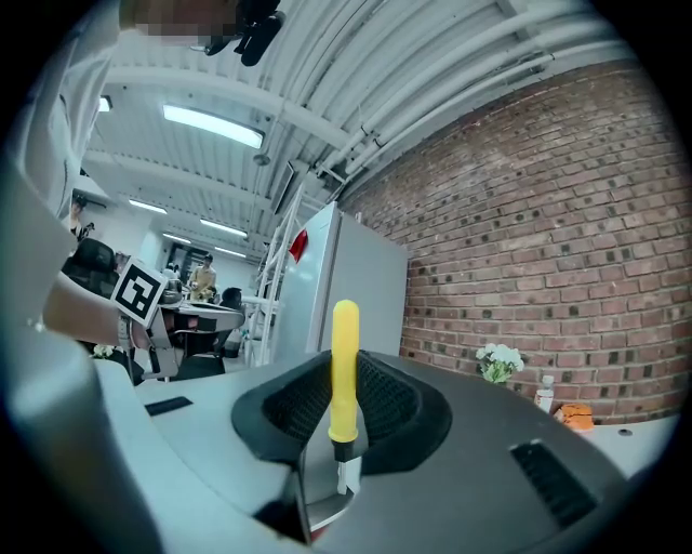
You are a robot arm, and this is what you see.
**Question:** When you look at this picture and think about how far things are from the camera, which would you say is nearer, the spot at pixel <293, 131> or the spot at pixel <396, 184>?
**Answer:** spot at pixel <396, 184>

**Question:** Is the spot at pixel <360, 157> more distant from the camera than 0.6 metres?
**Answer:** Yes.

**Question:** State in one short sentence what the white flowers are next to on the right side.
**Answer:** The white flowers are next to a bottle.

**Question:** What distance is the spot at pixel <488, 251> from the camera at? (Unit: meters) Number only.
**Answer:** 0.61

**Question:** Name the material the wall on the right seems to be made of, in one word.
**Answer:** Brick

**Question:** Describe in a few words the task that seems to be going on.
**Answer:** Gripping a yellow-handled tool

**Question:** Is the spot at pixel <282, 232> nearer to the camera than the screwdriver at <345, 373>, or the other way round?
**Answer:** screwdriver at <345, 373>

